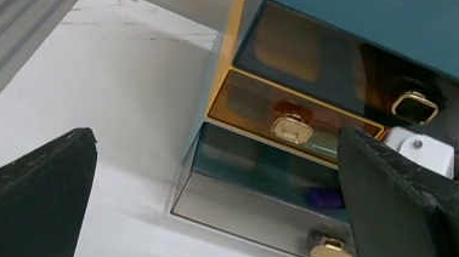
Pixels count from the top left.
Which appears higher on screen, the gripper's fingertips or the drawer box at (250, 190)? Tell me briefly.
In the camera image, the gripper's fingertips appear higher than the drawer box at (250, 190).
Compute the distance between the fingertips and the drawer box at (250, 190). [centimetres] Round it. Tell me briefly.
Distance is 40 cm.
